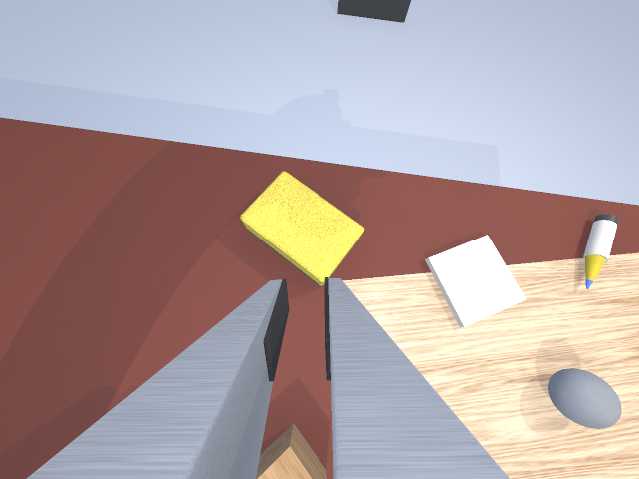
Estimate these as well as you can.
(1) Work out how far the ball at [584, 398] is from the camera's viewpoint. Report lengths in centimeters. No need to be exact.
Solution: ~20 centimeters
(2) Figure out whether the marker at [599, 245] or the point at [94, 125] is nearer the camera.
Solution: the marker at [599, 245]
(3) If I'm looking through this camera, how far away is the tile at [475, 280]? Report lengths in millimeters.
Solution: ~257 millimeters
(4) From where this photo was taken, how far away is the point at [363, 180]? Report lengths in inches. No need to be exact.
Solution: ~12 inches
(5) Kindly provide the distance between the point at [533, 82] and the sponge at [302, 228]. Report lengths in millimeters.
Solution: ~1839 millimeters
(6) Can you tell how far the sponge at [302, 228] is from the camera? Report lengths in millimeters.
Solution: ~239 millimeters
